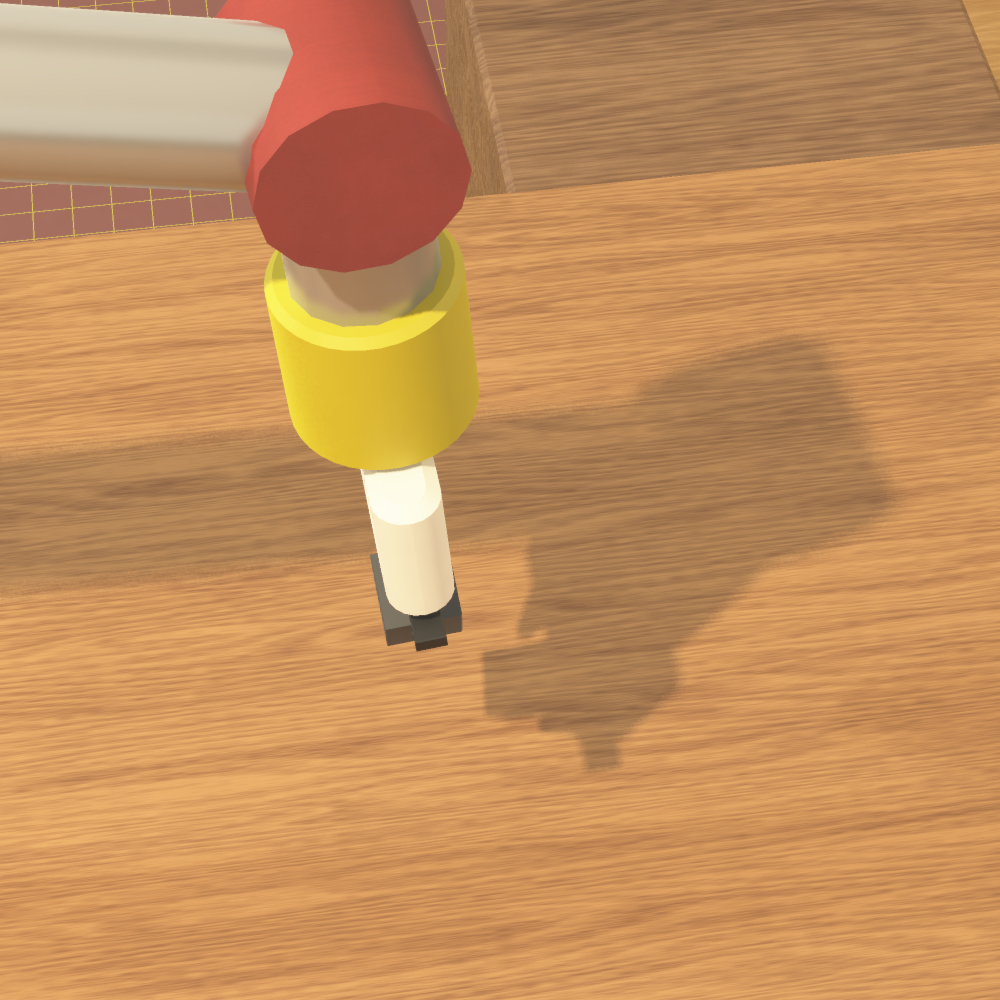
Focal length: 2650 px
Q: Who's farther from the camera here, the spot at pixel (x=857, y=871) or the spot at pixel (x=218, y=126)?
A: The spot at pixel (x=857, y=871).
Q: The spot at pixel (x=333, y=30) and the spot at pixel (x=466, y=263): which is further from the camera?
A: The spot at pixel (x=466, y=263).
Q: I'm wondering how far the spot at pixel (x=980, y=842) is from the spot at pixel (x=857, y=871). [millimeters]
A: 53 millimeters.
